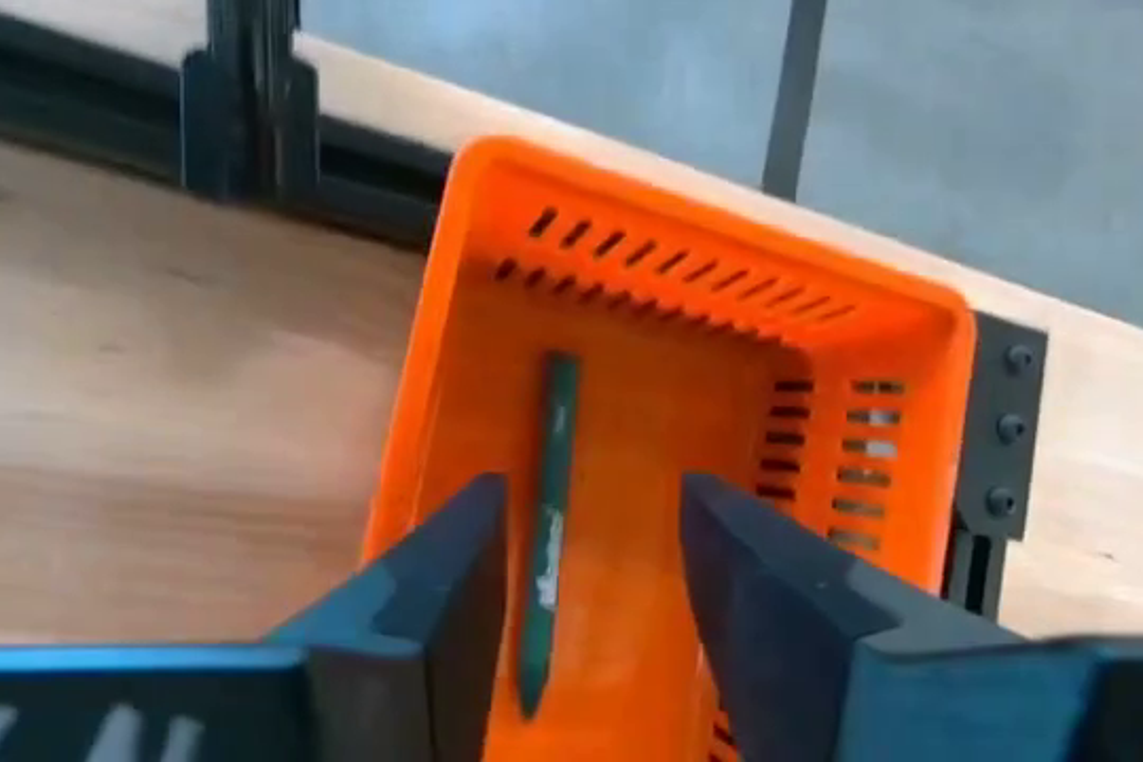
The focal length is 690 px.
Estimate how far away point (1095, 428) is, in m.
0.235
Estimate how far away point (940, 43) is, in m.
1.293
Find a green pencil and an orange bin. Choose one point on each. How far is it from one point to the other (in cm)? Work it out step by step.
Green pencil: at (559, 363), depth: about 17.1 cm
Orange bin: at (775, 356), depth: about 18.6 cm
Offset across the image: about 5.9 cm
Depth offset = 18.6 - 17.1 = 1.5 cm
Distance = sqrt(offset across the image^2 + depth offset^2) = sqrt(5.9^2 + 1.5^2) = 6.1 cm
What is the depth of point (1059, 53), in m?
1.387
